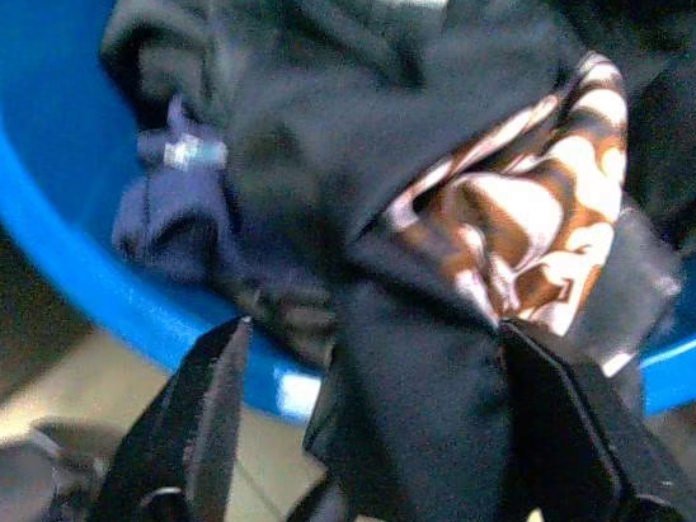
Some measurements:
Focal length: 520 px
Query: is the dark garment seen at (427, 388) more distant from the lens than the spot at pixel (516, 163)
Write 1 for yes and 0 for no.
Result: 0
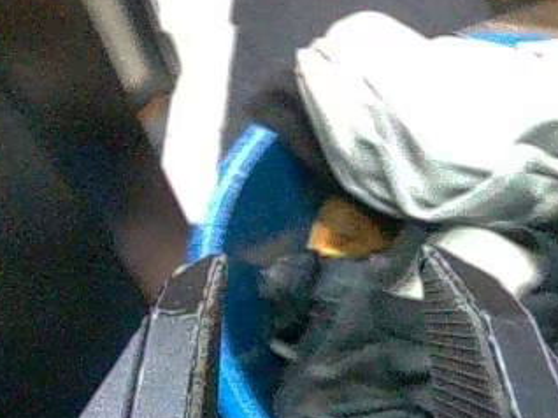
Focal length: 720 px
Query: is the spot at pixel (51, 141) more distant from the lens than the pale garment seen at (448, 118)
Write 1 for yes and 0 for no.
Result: 0
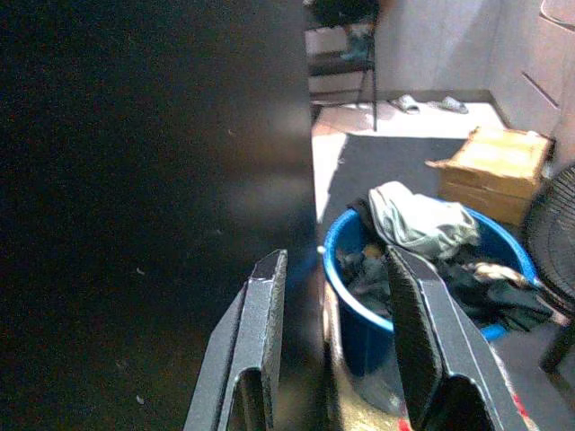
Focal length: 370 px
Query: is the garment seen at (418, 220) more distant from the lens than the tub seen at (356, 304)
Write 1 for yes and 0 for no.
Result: 1
